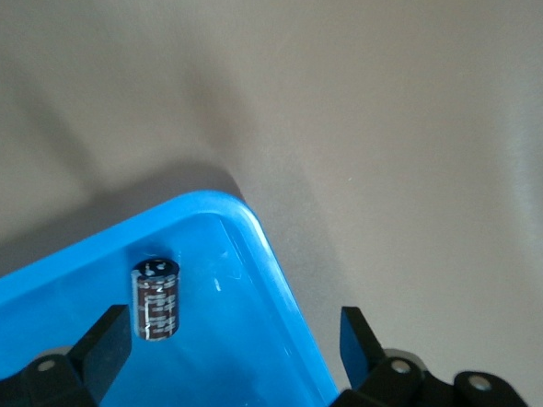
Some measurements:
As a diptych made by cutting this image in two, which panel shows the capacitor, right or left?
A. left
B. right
A

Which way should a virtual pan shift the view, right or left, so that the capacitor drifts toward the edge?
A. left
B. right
B

